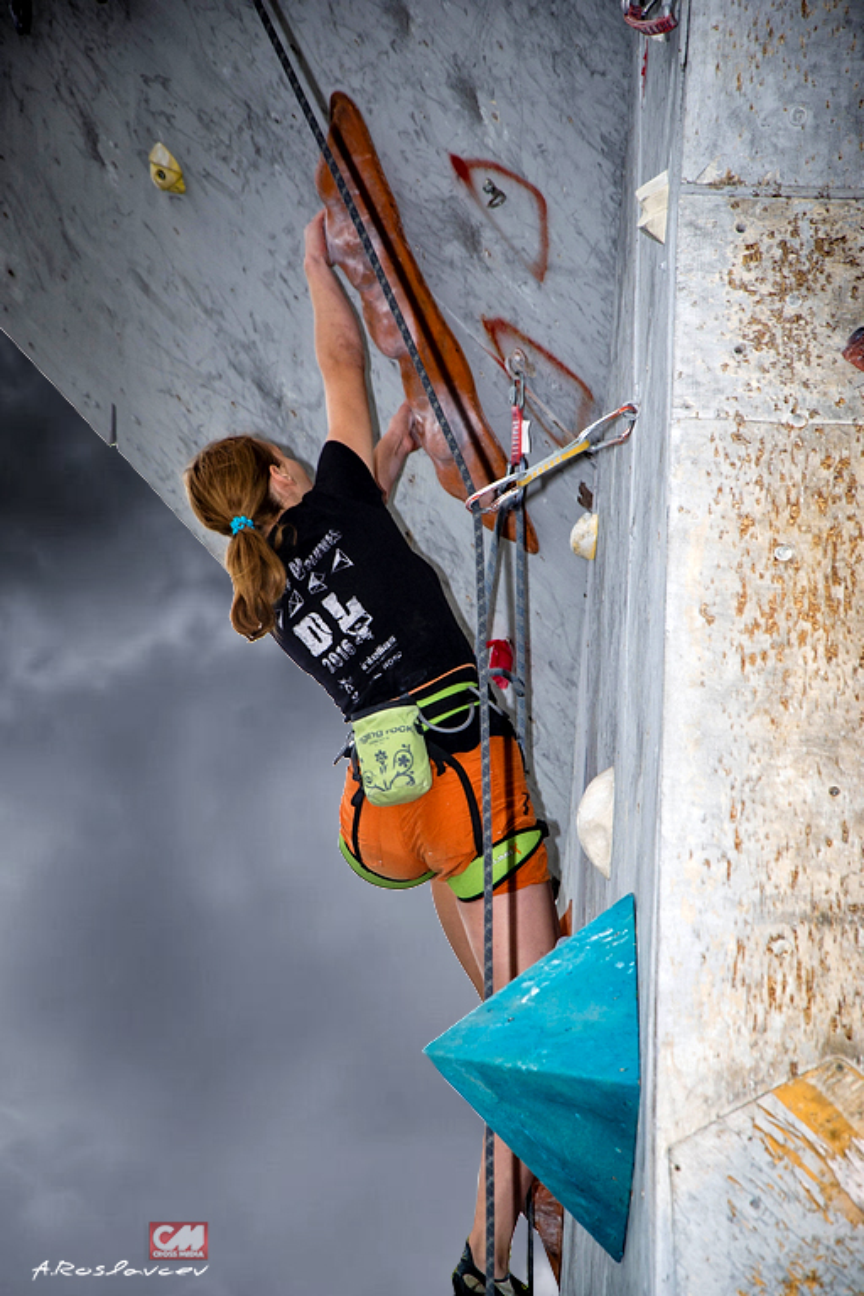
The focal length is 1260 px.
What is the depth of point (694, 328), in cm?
138.9
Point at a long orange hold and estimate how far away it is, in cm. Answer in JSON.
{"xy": [410, 307], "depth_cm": 251.2}
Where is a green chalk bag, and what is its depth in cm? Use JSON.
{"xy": [392, 755], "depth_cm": 217.0}
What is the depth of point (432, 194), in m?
2.279
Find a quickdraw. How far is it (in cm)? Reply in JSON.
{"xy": [554, 461], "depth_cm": 170.0}
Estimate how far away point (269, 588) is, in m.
2.253
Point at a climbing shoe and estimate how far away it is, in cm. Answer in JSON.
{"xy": [478, 1279], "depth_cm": 233.2}
